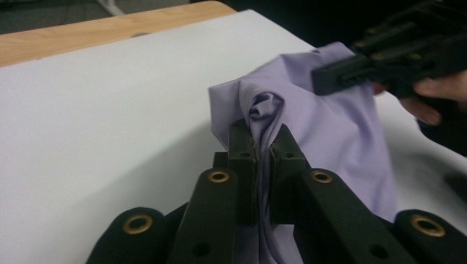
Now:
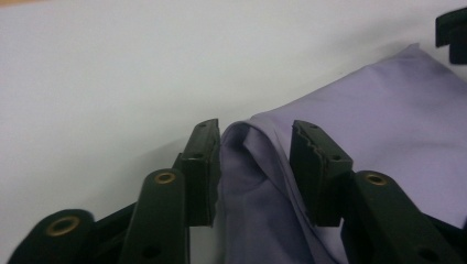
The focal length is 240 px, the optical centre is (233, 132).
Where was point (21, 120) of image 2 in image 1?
out of view
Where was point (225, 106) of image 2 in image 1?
[102, 136]
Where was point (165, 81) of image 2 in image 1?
[56, 126]
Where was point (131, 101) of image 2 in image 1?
[28, 142]
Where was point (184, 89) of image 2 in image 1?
[71, 129]
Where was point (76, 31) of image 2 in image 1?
out of view
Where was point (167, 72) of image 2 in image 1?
[58, 119]
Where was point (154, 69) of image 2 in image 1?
[48, 118]
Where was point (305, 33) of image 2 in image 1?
[170, 79]
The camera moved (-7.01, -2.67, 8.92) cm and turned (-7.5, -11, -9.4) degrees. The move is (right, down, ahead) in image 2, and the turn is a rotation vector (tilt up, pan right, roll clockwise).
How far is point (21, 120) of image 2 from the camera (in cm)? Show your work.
Same point in image 1: out of view, so can't triangulate
Depth ≈ 12.2 cm
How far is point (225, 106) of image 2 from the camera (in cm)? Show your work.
Same point in image 1: (102, 136)
Lens distortion: small
With the camera's turn undone = (102, 136) rotated by (7.5, 11, 9.4) degrees = (159, 89)
Shift in x = 159 − 225 = -66 px
Pixels from centre = 159 − 233 = -74 px
Depth = (focal length × move right − pixels from centre × move ahead) ÷ shift = (240 × (-7.01) − (-74) × 8.92) ÷ (-66) = (-1682.4 − (-660.08)) ÷ (-66) = -1022.32 ÷ (-66) = 15.5 cm
